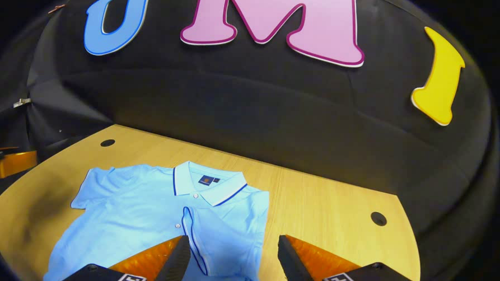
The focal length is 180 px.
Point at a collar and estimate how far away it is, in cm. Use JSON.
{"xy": [218, 193], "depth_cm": 35.4}
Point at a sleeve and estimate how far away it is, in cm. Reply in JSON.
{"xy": [104, 184], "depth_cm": 32.3}
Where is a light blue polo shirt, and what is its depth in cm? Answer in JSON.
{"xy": [149, 204], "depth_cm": 30.9}
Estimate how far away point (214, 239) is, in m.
0.256
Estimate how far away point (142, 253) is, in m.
0.099
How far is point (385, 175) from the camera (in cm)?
36.1
